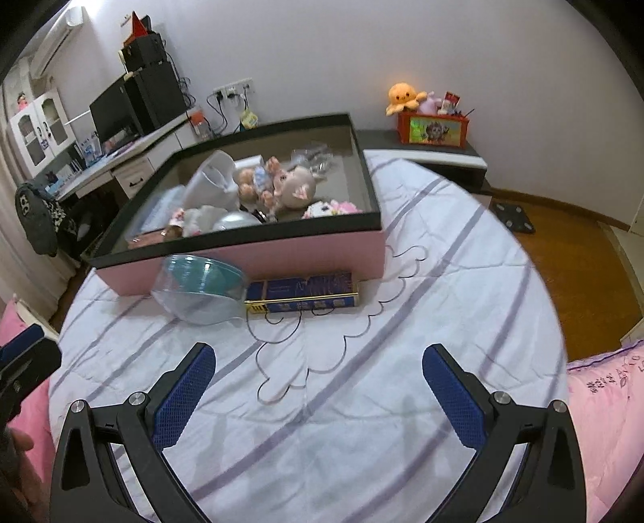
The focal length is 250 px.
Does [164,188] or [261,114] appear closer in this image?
[164,188]

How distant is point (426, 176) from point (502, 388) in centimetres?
23.1

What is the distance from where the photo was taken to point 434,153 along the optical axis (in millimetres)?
902

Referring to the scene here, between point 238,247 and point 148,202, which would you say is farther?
point 148,202

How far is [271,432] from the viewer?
12.2 centimetres

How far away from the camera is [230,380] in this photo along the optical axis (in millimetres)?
147

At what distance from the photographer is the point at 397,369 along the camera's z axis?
13.4 centimetres

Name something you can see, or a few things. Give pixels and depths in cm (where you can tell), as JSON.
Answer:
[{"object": "clear dome", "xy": [199, 287]}, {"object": "blue box", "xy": [302, 296], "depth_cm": 16.5}]

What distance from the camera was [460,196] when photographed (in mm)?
222

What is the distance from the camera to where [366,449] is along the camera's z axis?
4.26 inches

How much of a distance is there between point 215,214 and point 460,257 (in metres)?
0.203

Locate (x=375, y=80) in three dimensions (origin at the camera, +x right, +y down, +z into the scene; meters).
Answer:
(0.288, -0.962, 0.918)

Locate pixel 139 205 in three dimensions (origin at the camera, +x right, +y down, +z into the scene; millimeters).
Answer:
(-229, -91, 251)

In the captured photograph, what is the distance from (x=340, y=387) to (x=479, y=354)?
0.090 metres

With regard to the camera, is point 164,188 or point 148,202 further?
point 164,188

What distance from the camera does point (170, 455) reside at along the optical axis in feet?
0.368

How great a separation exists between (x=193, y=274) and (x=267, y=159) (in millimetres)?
242

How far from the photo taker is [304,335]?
16.0 cm
